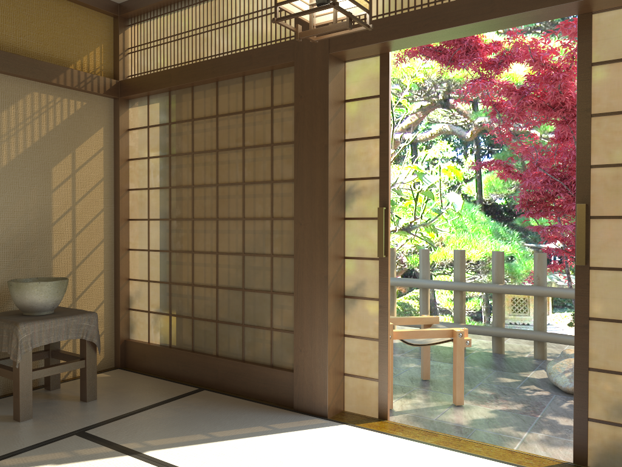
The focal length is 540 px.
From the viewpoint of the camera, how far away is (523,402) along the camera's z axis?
12.9 ft

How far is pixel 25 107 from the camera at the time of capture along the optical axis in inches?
152

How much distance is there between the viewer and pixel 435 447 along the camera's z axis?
287 cm

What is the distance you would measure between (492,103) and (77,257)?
4.72 metres

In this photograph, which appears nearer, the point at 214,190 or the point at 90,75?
the point at 214,190

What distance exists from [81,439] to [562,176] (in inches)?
193

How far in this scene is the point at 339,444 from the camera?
9.50 ft

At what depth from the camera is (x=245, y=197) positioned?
3.78 metres

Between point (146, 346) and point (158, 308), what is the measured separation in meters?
0.32

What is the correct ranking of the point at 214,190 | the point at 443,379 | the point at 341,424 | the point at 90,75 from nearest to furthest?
the point at 341,424, the point at 214,190, the point at 90,75, the point at 443,379

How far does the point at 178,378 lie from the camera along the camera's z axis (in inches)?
162

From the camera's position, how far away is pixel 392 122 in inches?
361

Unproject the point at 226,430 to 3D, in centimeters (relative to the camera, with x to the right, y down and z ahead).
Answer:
(-48, 113, 309)

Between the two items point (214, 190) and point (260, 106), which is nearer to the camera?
point (260, 106)

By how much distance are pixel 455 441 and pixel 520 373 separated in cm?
202

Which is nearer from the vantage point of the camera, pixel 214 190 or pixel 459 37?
pixel 459 37

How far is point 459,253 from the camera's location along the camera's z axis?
18.6 ft

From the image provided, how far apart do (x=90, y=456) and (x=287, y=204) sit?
1.84 m

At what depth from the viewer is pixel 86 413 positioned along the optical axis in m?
3.37

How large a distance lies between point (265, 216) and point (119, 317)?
66.6 inches

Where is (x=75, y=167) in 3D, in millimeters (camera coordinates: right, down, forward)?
(-1835, -513, 4189)

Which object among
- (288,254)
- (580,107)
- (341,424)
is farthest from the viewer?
(288,254)

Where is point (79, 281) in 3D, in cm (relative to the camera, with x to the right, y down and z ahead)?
(-182, 38, 423)
